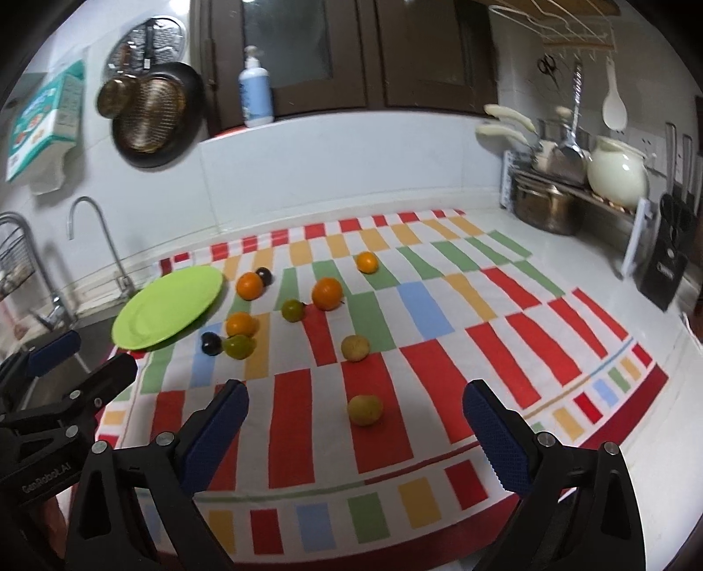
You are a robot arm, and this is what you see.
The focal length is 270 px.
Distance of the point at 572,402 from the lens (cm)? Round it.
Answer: 19 cm
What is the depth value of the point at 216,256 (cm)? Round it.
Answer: 52 cm
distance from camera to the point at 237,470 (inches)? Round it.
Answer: 7 in
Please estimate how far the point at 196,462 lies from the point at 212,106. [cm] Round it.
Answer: 64 cm
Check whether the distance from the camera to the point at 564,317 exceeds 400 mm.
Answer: no
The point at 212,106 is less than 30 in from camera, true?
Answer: yes
